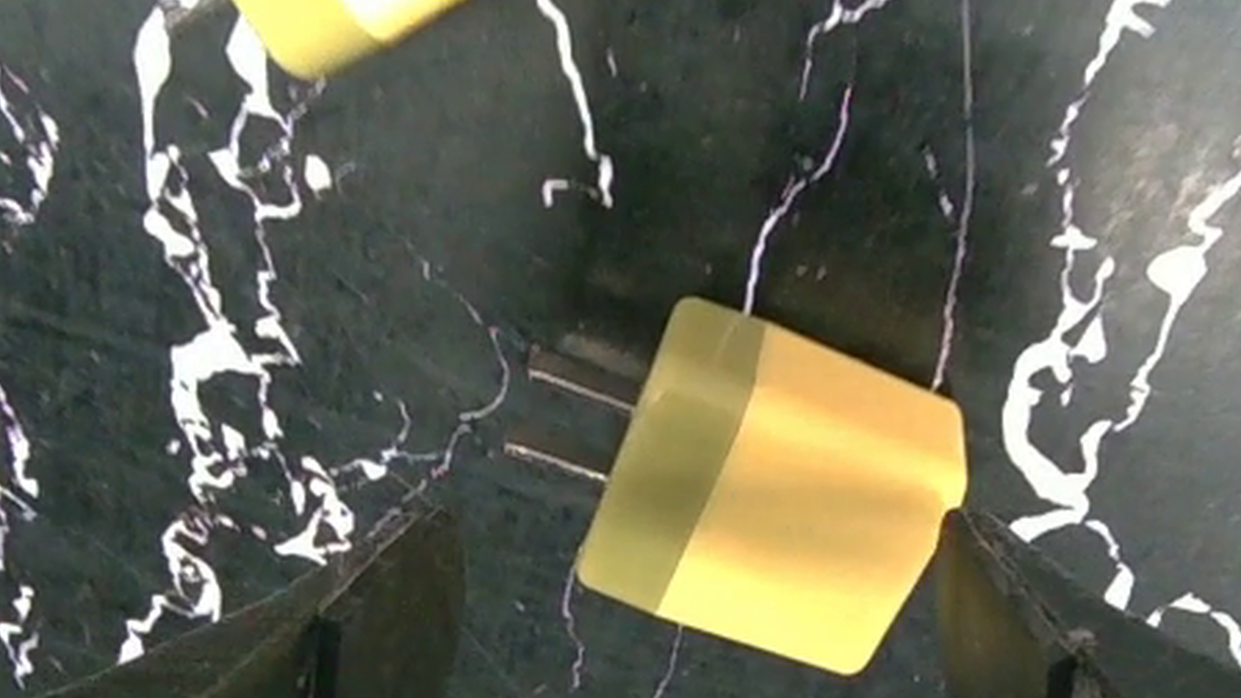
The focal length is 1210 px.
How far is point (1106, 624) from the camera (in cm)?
10.4
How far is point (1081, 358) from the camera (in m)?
0.17
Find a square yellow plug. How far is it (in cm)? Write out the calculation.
Position in the image: (790, 463)
Opposite edges: (728, 634), (836, 355)
Size in pixels = sqrt((836 - 728)^2 + (634 - 355)^2) = 299 px
Actual size: about 4.0 cm
Distance from the camera = focal length * actual size / size in pixels = 1210 * 4.0 / 299 = 16.2 cm
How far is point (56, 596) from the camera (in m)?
0.23
